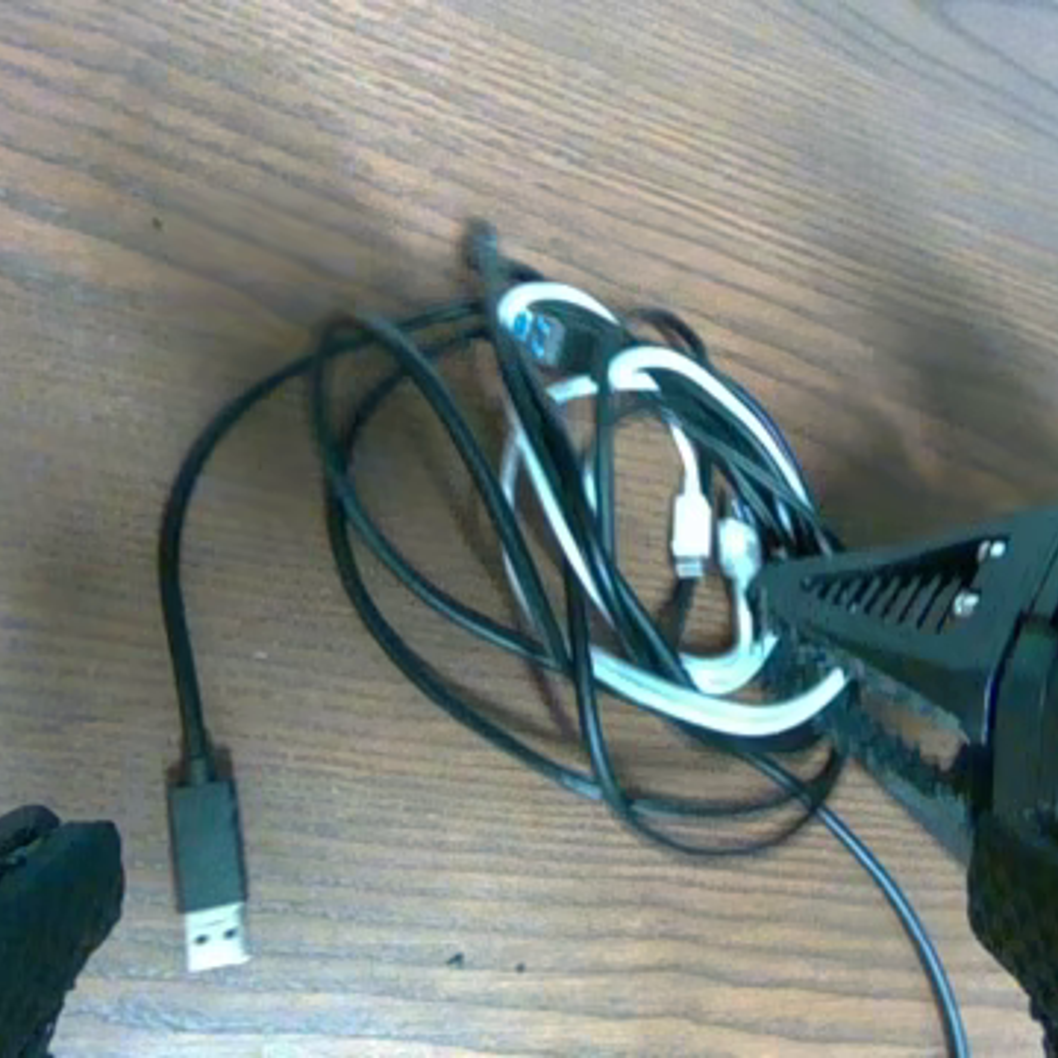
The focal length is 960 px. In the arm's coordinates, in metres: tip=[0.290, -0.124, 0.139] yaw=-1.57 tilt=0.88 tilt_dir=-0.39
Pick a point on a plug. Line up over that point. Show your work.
Plug: pixel (201, 803)
Going straight down, the gripper lands at: (273, 861)
Gap right in the image ≈ -0.018 m
Gap up in the image ≈ 0.012 m
Image right, in the arm's axes = (cos(yaw), sin(yaw)) = (cos(-1.57), sin(-1.57)) = (0.001, -1.000)
Image up, in the arm's axes = (-sin(yaw), cos(yaw)) = (1.000, 0.001)
Move = gap right × image right + gap up × image up = -0.018 × (0.001, -1.000) + 0.012 × (1.000, 0.001) = (0.012, 0.018) m
New position = tip + move = (0.290, -0.124) + (0.012, 0.018) = (0.302, -0.106) m
Distance to move = √(0.012² + 0.018²) = 0.022 m
Lined up before moving (within 0.02 m)? 0.022 ≥ 0.02, so no
